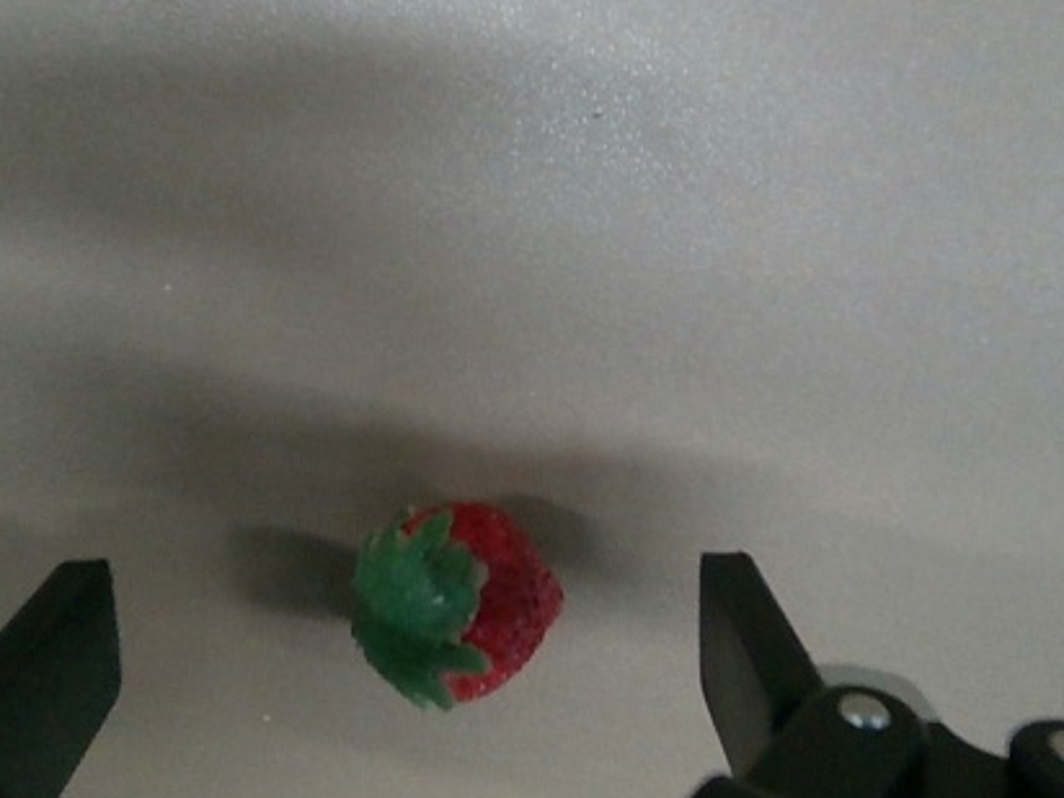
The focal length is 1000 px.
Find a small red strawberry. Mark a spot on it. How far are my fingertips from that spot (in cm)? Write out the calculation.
Where the fingertips would meet: pixel (413, 615), depth ≈ 16.4 cm
Small red strawberry: pixel (458, 590), depth ≈ 16.2 cm
Ahead = object depth - fingertip depth = 16.2 - 16.4 = -0.2 cm
Right of the fingertips ≈ 0.7 cm
Down from the fingertips ≈ -0.5 cm
Total distance = √(ahead² + right² + down²) = √((-0.2)² + 0.7² + (-0.5)²) = 0.9 cm
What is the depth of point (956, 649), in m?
0.192
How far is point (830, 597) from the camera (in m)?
0.187
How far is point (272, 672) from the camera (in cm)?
17.5
